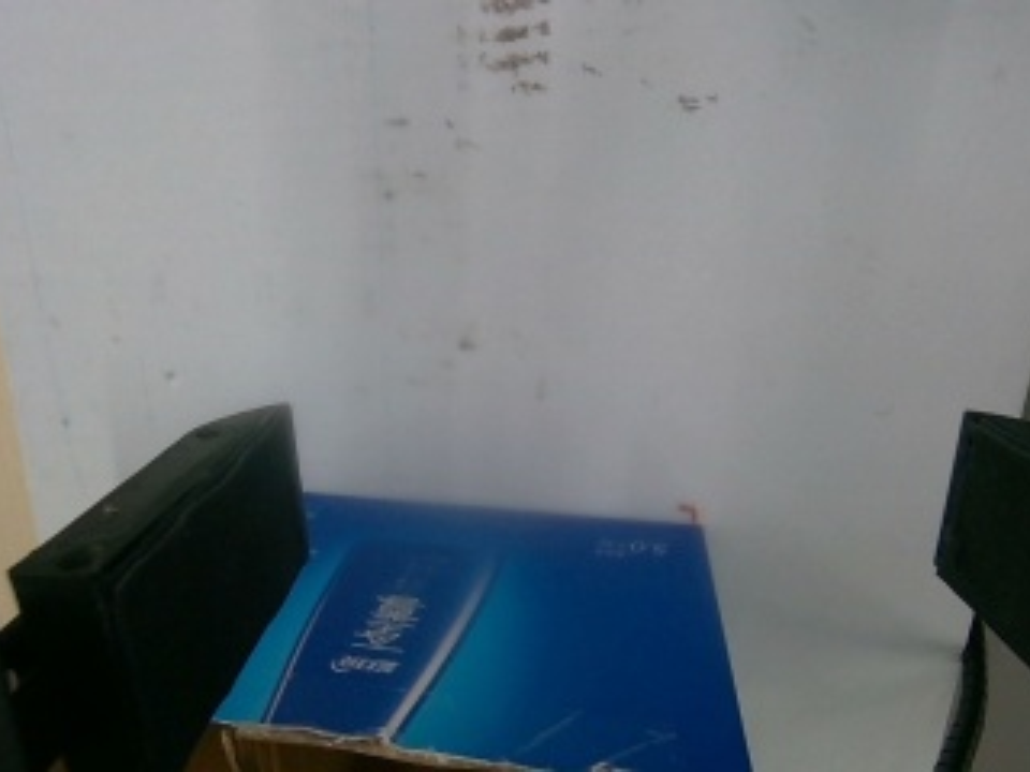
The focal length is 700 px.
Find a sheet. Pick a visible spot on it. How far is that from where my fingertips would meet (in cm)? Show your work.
Where the fingertips would meet: at (607, 433), depth ≈ 11.4 cm
Sheet: at (542, 275), depth ≈ 32.0 cm
Ahead = object depth − fingertip depth = 32.0 − 11.4 = 20.6 cm
Right of the fingertips ≈ -1.2 cm
Down from the fingertips ≈ -5.9 cm
Distance = √(ahead² + right² + down²) = √(20.6² + (-1.2)² + (-5.9)²) = 21.5 cm
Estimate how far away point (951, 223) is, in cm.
29.8
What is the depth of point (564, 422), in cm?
33.9
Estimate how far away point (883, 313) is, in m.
0.310
